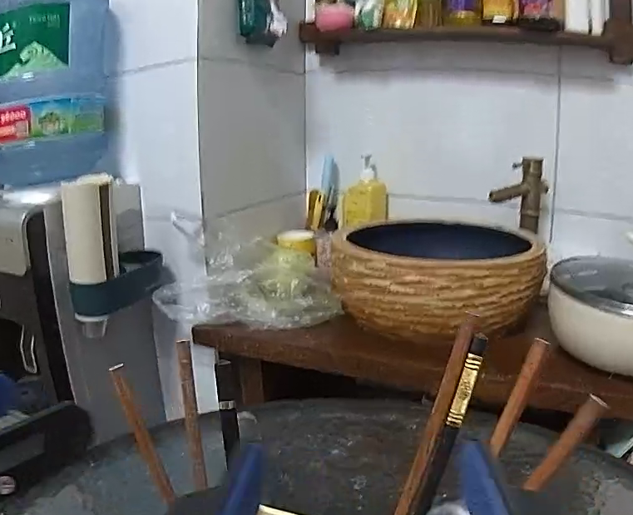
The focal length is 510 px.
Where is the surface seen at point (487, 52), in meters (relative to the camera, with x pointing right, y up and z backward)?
(0.359, 0.455, -1.012)

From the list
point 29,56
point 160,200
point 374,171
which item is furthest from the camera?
point 374,171

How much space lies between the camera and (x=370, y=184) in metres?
1.13

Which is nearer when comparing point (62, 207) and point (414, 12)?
point (62, 207)

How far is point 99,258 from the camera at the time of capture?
793 mm

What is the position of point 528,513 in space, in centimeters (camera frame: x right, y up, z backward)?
(4.0, -4.9, -8.3)

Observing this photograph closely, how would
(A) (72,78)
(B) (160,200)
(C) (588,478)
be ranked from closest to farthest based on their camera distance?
(C) (588,478) < (A) (72,78) < (B) (160,200)

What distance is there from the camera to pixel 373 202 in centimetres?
114.2

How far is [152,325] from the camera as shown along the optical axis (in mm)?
1054

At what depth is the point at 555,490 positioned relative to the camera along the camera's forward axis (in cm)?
43.9

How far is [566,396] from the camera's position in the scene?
634 millimetres

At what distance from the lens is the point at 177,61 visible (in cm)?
87.9

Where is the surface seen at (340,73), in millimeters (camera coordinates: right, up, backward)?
(51, 439, -1168)

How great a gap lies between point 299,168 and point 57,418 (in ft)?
3.71

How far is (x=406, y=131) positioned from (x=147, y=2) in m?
0.63

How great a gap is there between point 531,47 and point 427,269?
606mm

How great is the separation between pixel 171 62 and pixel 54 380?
612 mm

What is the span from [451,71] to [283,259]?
1.818ft

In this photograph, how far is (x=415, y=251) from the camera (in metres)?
1.03

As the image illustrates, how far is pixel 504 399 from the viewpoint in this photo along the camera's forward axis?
0.68 metres

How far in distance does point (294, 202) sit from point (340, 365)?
1.765 feet

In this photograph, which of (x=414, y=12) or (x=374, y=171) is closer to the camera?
(x=414, y=12)

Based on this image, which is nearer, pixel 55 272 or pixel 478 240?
pixel 55 272
